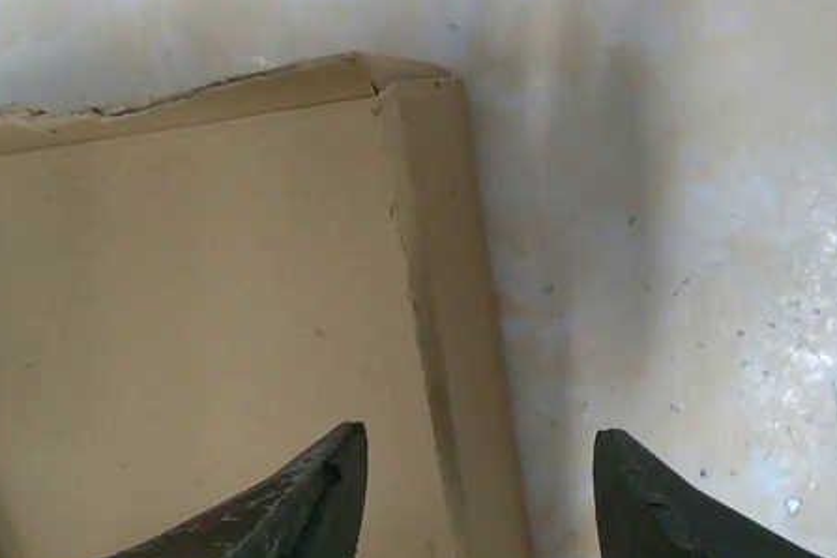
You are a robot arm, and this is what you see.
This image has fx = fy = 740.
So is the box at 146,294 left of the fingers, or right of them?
Left
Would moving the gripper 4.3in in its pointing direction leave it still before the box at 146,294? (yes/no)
No
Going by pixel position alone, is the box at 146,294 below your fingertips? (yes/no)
No
